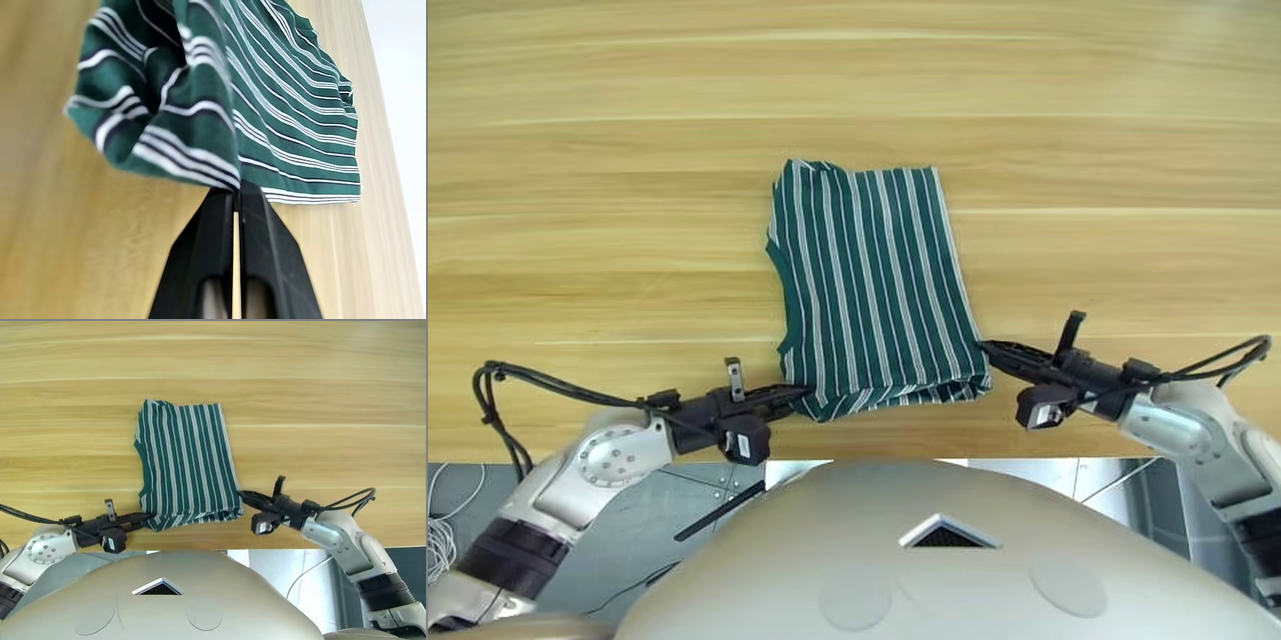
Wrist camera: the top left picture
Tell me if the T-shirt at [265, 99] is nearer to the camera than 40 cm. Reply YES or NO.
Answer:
YES
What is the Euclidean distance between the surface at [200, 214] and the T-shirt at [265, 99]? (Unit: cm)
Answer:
~17.9 cm
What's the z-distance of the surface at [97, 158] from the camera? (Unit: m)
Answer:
~0.111 m
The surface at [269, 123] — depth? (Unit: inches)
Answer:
~8.2 in
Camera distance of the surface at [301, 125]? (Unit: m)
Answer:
~0.254 m
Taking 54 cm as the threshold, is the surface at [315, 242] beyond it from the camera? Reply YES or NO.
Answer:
NO
